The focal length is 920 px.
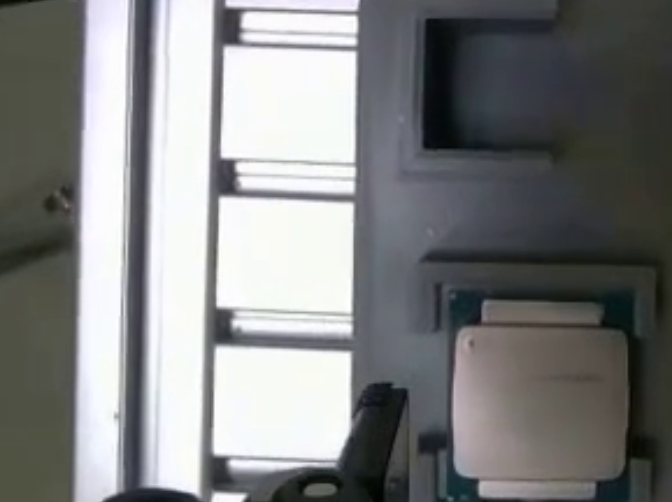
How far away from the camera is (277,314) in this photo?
0.253 metres

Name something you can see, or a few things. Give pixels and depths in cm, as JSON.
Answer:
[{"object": "cpu", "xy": [538, 403], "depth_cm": 22.2}]

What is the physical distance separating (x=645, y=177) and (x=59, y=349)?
1.026m

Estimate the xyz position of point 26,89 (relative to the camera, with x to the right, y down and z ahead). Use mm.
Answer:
(-357, -191, 1119)

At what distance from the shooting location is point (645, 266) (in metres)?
0.227

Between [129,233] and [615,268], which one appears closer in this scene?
[615,268]

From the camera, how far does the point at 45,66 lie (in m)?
1.111

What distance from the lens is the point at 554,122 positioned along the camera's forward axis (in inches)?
8.90

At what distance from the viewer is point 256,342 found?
0.835ft

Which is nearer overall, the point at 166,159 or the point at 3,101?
the point at 166,159

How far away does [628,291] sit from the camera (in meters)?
0.219

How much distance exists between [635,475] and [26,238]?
1.019 metres

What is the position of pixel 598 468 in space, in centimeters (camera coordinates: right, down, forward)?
(6.4, 5.3, 22.3)

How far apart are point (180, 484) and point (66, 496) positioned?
0.990 m

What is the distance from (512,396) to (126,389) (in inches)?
4.12

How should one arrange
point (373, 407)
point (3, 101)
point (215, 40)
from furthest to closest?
1. point (3, 101)
2. point (215, 40)
3. point (373, 407)

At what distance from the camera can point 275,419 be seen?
0.841 feet

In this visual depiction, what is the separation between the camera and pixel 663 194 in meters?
0.224
